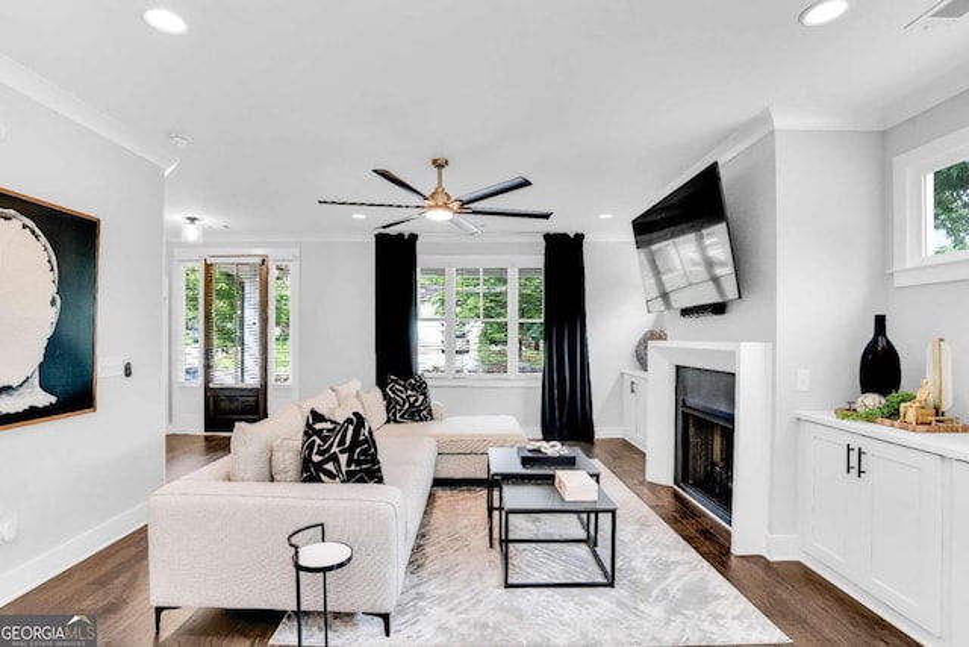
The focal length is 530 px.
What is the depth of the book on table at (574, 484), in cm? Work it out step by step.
Edges: (554, 486), (598, 486)
Actual span ≈ 23.6 cm
Apparent span = 598 - 554 = 44 px
Depth = focal length · actual span / apparent span = 530 · 23.6 / 44 = 284.3 cm
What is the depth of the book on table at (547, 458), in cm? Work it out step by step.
Edges: (519, 456), (577, 458)
Actual span ≈ 37.2 cm
Apparent span = √((577 - 519)² + (458 - 456)²) = 58 px
Depth = focal length · actual span / apparent span = 530 · 37.2 / 58 = 339.9 cm
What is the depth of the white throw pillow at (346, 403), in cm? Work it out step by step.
Edges: (342, 393), (342, 420)
Actual span ≈ 21.0 cm
Apparent span = 420 - 393 = 27 px
Depth = focal length · actual span / apparent span = 530 · 21.0 / 27 = 412.2 cm
